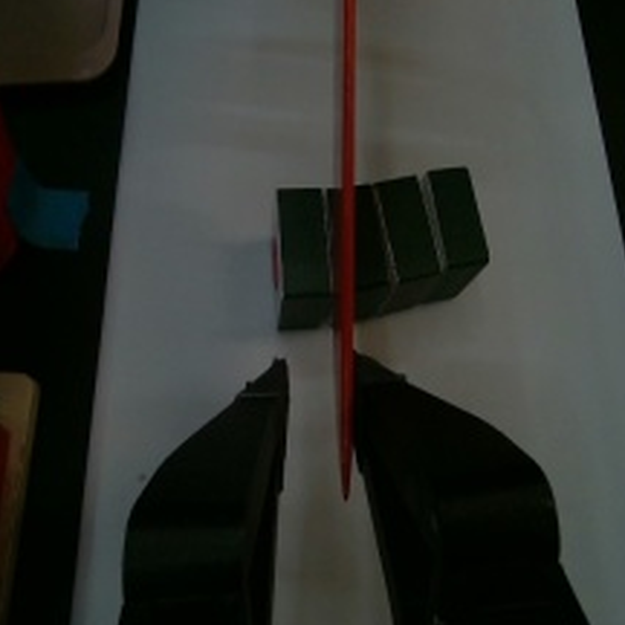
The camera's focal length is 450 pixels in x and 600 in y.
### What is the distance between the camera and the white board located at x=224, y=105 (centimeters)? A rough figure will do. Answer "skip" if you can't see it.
26

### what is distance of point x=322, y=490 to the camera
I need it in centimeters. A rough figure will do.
21

